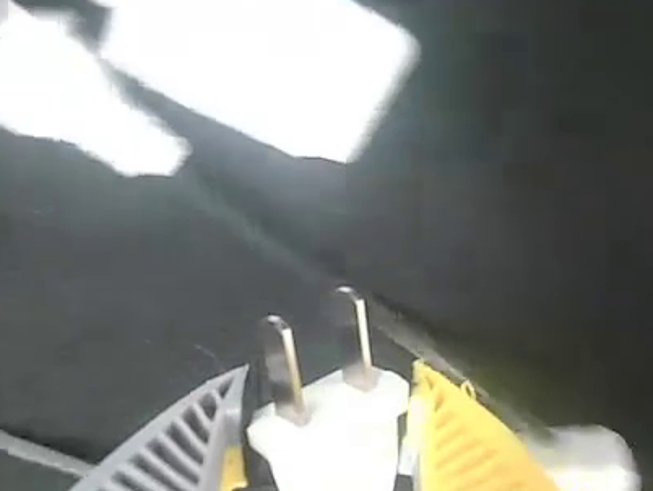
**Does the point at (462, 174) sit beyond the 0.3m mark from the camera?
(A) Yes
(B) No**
(B)

